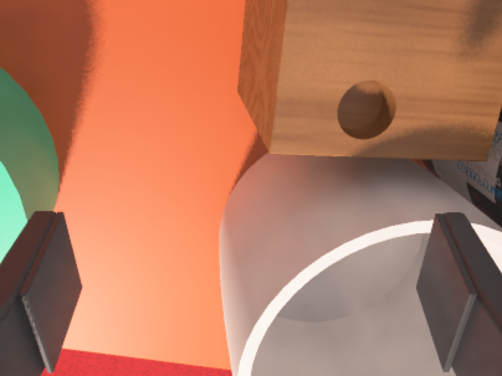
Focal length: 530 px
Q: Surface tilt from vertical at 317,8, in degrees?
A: 90
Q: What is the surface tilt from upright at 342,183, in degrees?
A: 1
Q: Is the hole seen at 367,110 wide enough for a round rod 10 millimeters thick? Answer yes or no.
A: yes
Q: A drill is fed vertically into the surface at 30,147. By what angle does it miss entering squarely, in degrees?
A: 90
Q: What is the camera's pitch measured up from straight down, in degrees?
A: 27
